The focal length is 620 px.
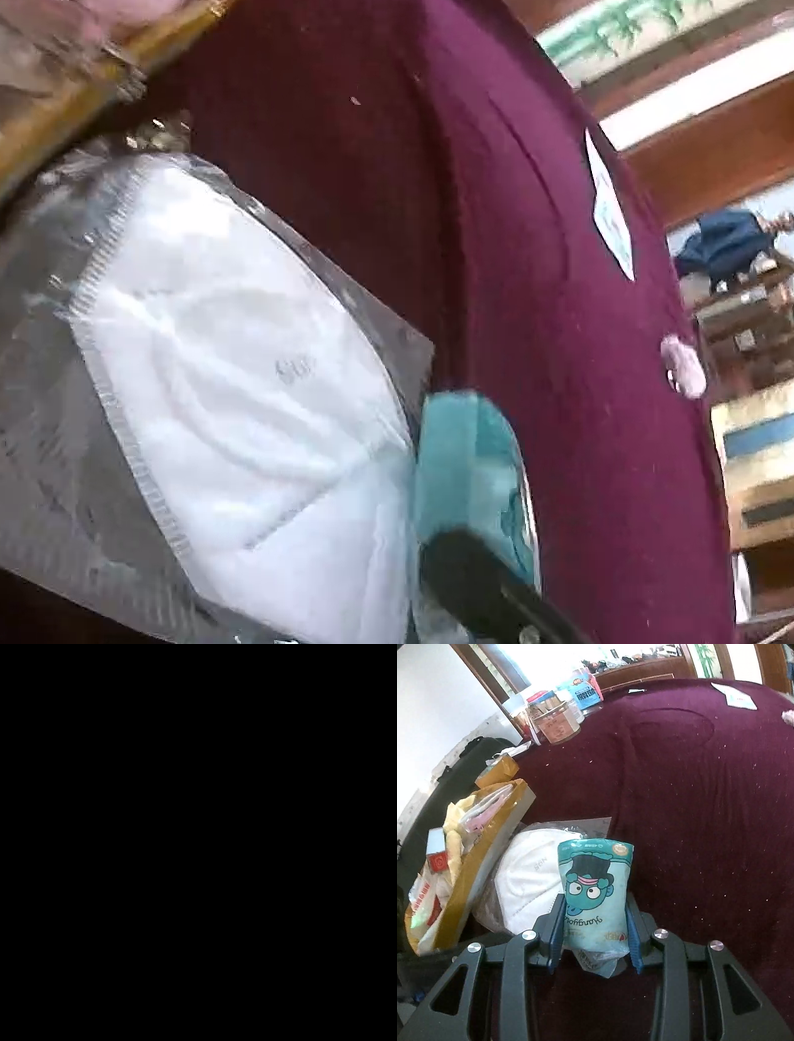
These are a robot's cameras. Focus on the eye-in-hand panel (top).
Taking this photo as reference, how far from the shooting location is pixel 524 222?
381 millimetres

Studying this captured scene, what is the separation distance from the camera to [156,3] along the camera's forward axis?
0.121 metres

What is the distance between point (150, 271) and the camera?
136 millimetres

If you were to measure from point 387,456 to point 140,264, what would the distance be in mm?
85

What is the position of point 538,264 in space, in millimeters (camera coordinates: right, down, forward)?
(85, -38, 366)

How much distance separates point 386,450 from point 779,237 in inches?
142.32

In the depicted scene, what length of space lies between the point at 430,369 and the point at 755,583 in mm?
2813

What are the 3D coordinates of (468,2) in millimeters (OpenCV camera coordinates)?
(84, -357, 607)

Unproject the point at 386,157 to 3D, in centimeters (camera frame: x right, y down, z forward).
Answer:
(-0.3, -7.6, 27.4)

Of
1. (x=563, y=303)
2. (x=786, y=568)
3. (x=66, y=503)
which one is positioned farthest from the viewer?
(x=786, y=568)

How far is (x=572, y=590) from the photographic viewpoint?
23.7cm

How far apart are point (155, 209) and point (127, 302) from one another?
0.102ft

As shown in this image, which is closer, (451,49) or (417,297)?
(417,297)

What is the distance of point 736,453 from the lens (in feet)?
6.592

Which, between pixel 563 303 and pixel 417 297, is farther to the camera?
pixel 563 303

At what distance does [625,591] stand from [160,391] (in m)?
0.263

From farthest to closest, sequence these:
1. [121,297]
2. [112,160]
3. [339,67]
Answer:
[339,67] > [112,160] > [121,297]

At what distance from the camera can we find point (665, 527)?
14.53 inches

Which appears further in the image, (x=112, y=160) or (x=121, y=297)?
(x=112, y=160)

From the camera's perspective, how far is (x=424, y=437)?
17.3 cm

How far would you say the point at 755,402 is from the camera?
2.123m

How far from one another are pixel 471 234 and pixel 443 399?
0.469 feet

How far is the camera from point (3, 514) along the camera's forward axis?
89 millimetres
